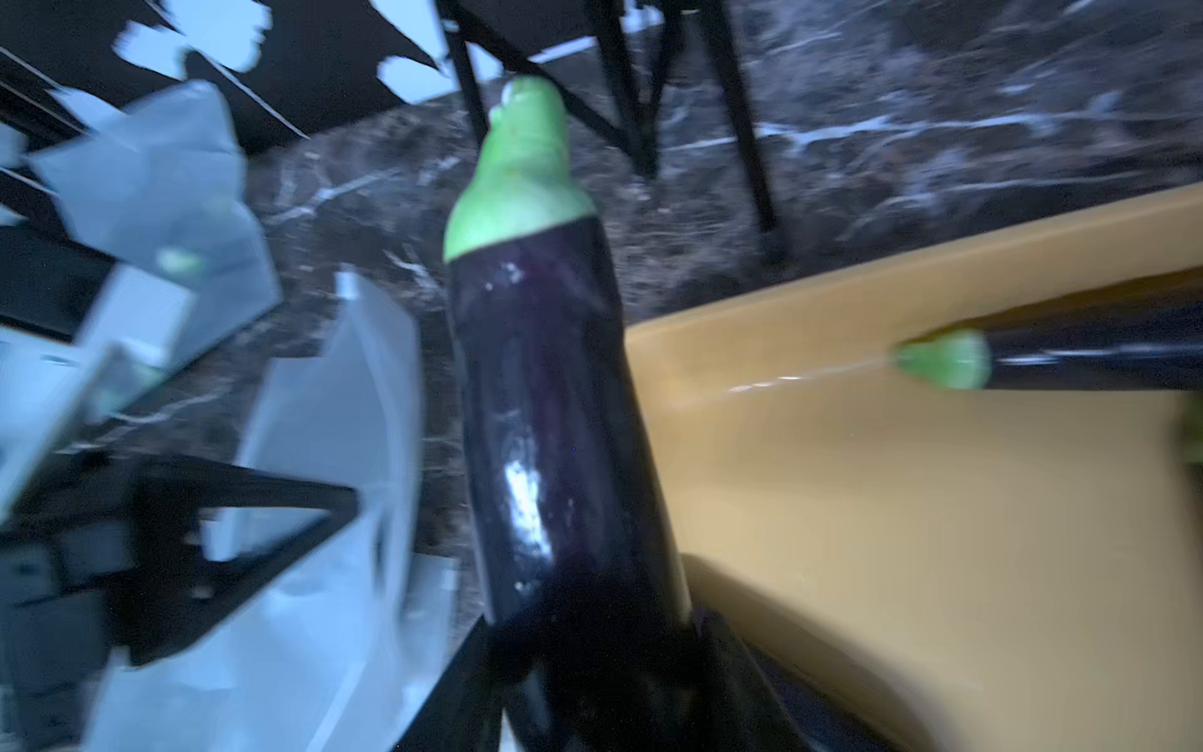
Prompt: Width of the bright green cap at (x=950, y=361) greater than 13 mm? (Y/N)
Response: Y

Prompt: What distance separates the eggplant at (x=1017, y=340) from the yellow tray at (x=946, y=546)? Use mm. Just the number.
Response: 98

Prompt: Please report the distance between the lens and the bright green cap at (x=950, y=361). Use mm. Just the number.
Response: 209

